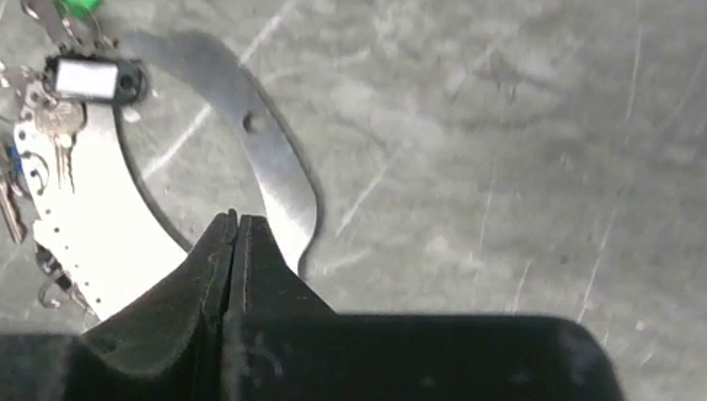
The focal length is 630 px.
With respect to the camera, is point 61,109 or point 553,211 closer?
point 553,211

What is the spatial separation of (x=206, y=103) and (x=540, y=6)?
0.14 m

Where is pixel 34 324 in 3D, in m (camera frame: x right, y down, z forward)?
(-0.154, 0.060, 0.291)

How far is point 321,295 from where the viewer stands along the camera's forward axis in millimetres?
267

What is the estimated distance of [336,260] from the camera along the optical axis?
10.42 inches

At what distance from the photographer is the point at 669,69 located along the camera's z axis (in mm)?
239

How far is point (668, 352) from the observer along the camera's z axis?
9.84 inches

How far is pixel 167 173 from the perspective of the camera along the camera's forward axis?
272mm

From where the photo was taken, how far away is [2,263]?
29.0cm

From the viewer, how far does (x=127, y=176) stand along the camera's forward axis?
27.4cm

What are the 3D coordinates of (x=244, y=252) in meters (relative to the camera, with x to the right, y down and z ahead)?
(-0.020, 0.009, 0.112)

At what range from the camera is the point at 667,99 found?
240mm

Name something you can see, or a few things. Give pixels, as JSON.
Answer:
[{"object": "keyring", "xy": [95, 79]}]

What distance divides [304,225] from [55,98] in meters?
0.13

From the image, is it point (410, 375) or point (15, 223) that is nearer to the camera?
point (410, 375)

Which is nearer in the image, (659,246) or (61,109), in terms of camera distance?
(659,246)

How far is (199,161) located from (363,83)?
0.258ft

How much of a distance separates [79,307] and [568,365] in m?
0.29
